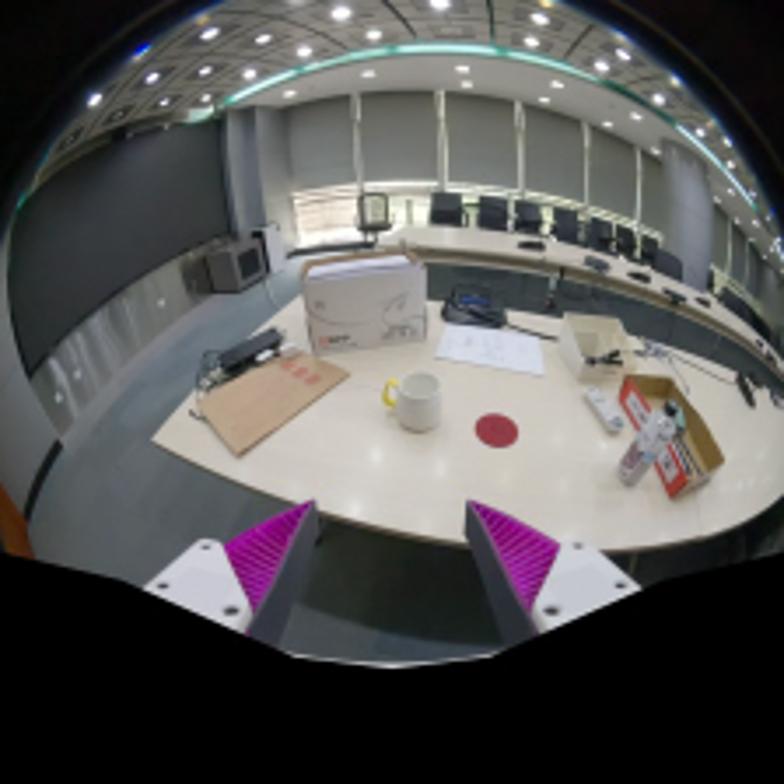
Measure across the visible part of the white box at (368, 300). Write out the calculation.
True span ≈ 31.6 cm
Endpoints: (304, 308), (426, 294)
Span in the image = √((426 − 304)² + (308 − 294)²) = 123 px
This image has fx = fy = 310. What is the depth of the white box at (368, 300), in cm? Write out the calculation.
Distance = focal length × true span ÷ span in the image = 310 × 31.6 ÷ 123 = 79.6 cm
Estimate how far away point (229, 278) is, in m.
3.498
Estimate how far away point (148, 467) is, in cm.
139.8
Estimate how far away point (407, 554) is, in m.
1.091
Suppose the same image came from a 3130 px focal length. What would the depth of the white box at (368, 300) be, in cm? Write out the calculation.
Distance = focal length × true span ÷ span in the image = 3130 × 31.6 ÷ 123 = 804.1 cm
